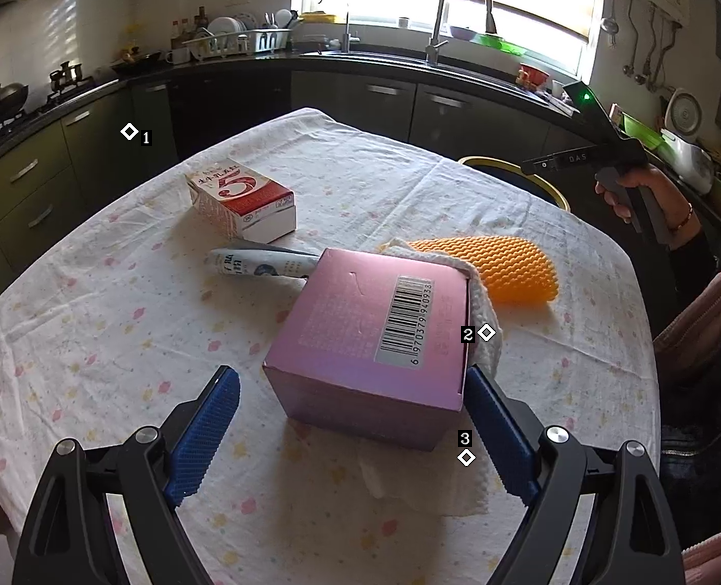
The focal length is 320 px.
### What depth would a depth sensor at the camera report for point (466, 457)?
Somewhere near 14.5 centimeters.

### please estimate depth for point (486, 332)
The camera is 13.4 centimeters from point (486, 332).

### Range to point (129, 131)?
Its depth is about 102.2 centimeters.

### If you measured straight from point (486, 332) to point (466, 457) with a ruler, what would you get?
roughly 7.1 centimeters

